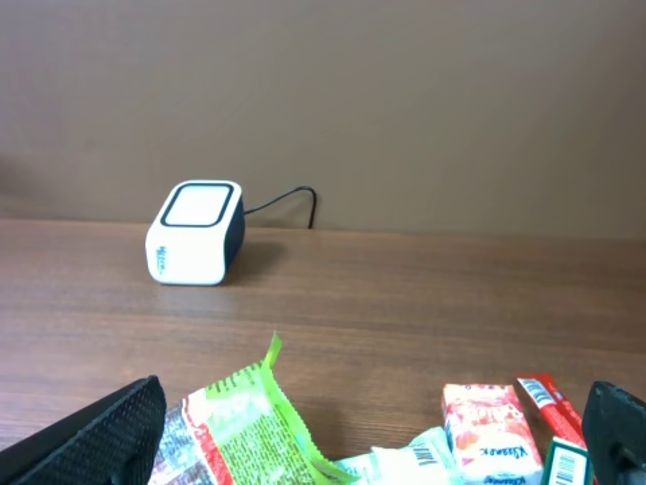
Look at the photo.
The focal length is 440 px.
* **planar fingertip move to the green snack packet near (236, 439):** 77 millimetres to the left, 130 millimetres down
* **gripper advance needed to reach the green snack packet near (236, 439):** 102 millimetres
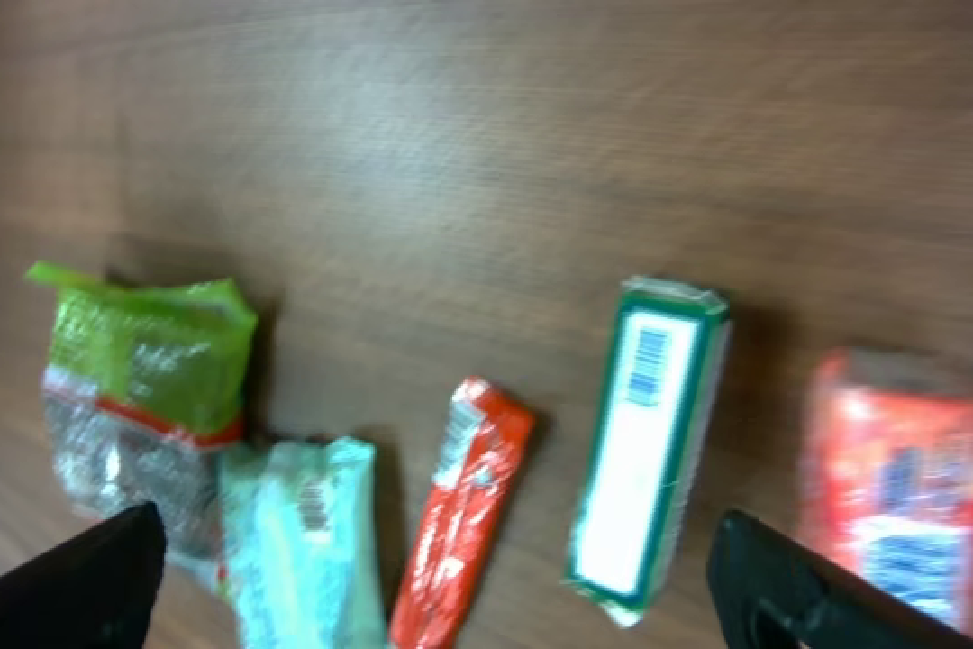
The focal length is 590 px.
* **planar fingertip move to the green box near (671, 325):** 61 millimetres to the right, 7 millimetres up
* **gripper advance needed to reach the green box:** 67 millimetres
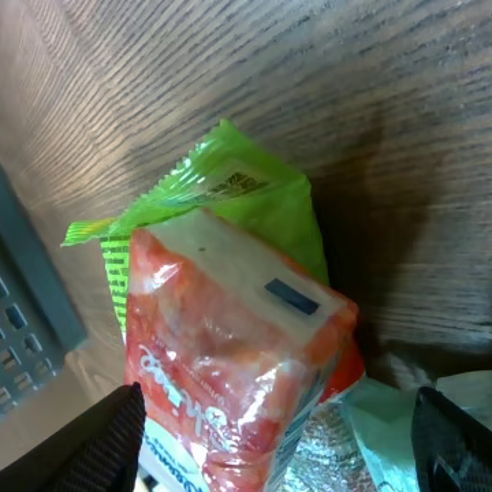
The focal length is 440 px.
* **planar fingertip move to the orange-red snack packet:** 7 millimetres to the left, 20 millimetres up
